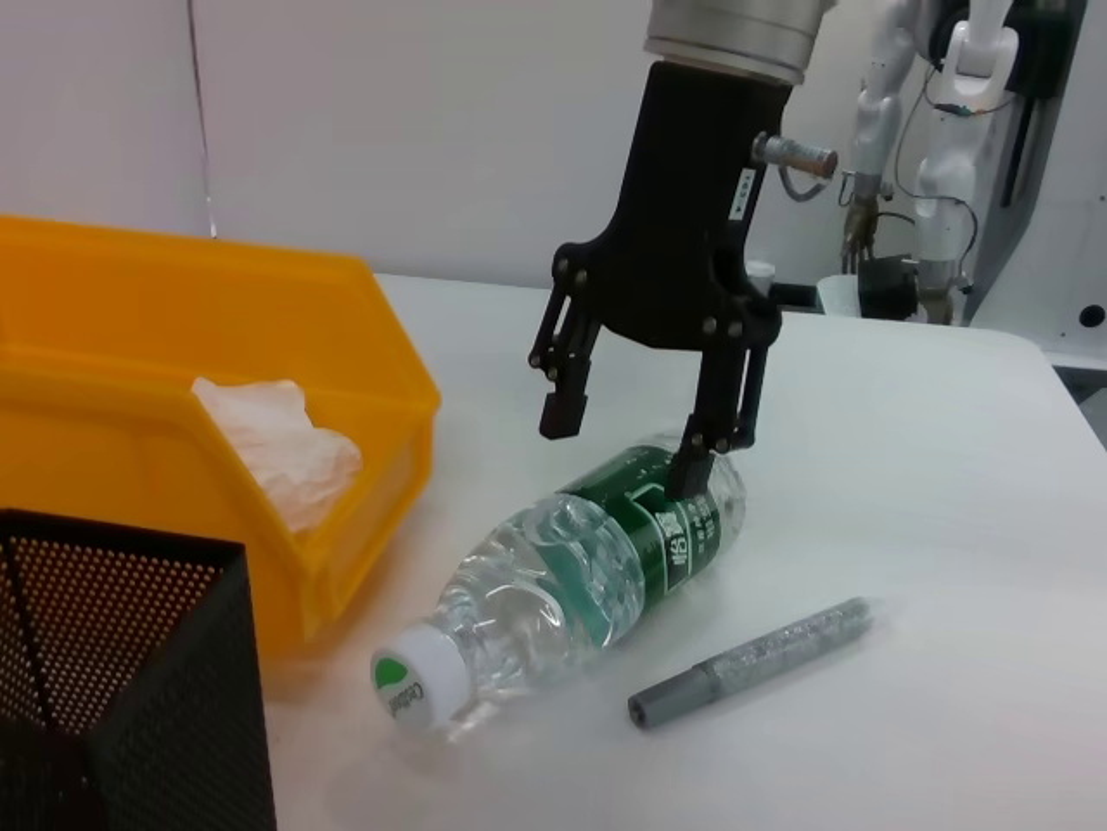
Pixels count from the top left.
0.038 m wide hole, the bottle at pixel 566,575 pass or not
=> No
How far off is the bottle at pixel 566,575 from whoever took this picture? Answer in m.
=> 0.371 m
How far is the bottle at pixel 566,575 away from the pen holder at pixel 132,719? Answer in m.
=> 0.174 m
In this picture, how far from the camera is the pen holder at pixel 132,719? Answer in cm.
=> 22.6 cm
